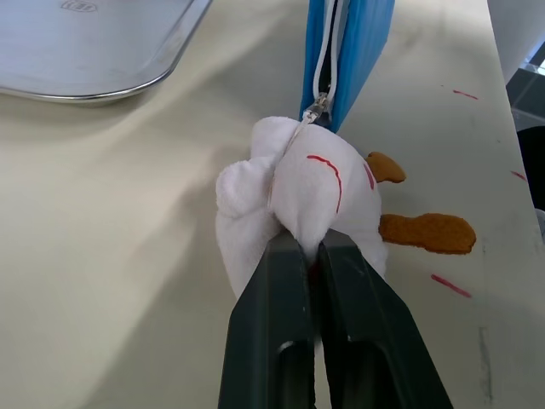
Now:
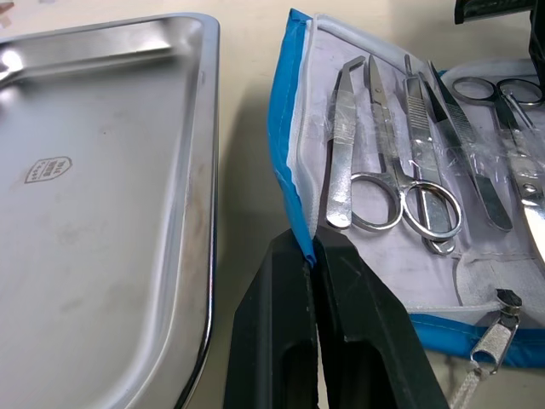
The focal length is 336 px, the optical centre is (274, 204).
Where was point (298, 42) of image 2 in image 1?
out of view
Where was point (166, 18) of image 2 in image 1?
out of view
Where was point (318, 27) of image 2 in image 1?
out of view
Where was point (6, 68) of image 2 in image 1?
out of view
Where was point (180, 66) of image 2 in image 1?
out of view
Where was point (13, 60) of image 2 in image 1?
out of view
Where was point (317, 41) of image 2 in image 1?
out of view
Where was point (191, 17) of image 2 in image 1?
out of view
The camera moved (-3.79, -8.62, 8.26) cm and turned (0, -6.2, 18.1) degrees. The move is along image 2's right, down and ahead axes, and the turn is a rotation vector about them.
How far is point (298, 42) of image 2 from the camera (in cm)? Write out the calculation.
Match in image 1: out of view, so can't triangulate
Estimated depth ≈ 15.3 cm
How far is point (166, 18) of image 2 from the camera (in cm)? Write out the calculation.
Match in image 1: out of view, so can't triangulate
Estimated depth ≈ 26.4 cm
